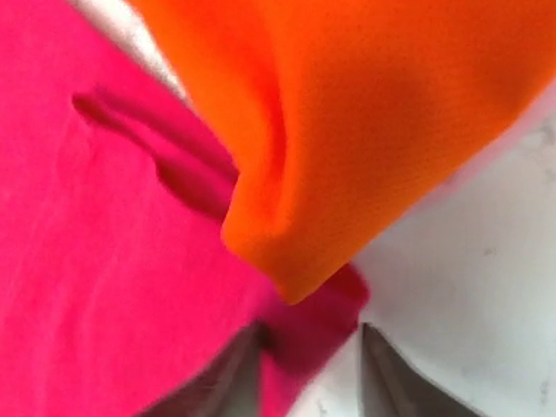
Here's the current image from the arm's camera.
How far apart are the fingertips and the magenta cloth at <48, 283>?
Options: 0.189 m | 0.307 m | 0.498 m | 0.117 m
0.117 m
